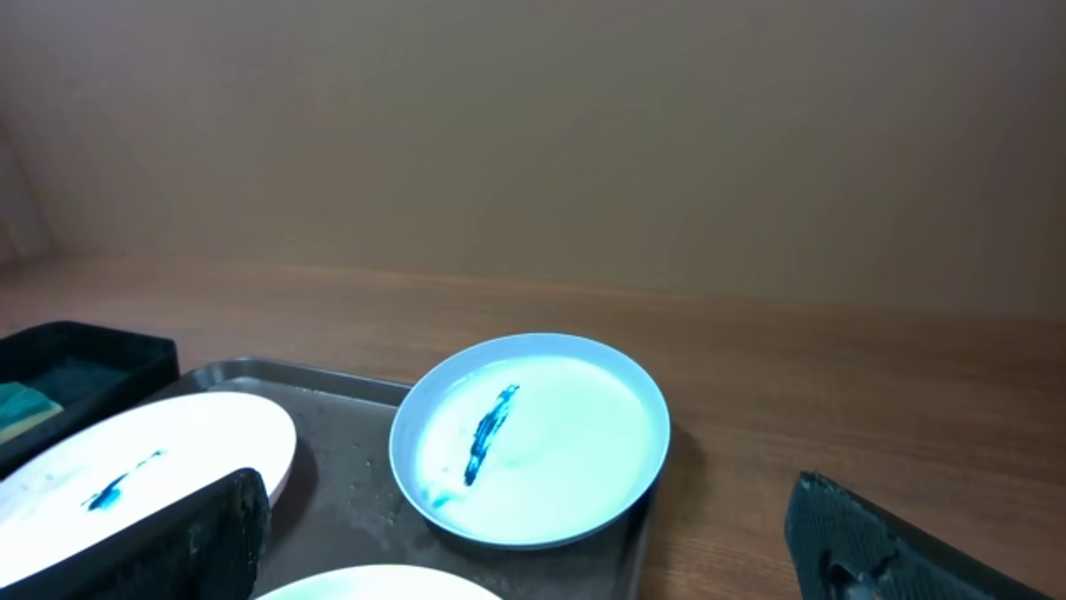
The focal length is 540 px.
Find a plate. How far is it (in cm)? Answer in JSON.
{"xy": [530, 434], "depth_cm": 37.4}
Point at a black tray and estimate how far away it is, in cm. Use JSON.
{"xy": [90, 365], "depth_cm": 51.0}
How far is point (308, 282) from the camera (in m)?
0.69
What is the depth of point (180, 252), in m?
0.81
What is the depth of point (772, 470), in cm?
35.7
